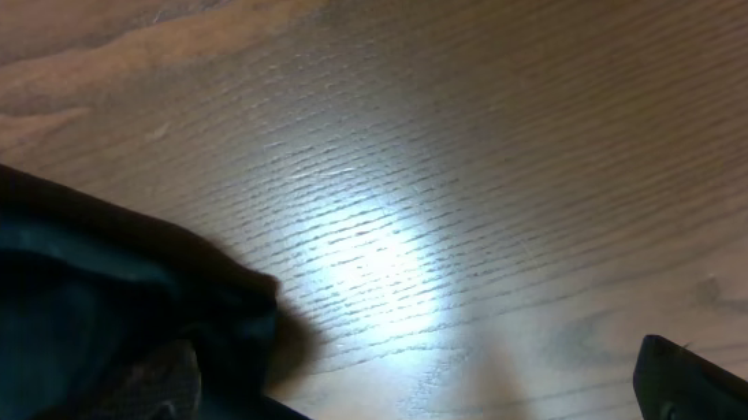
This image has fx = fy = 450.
Which way, and how far, should the hand shift sideways to be centered on the black fabric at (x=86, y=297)? -> Left: 148 mm
If we only count the gripper's forward direction, how far is the black fabric from the fingertips? -> About 92 mm
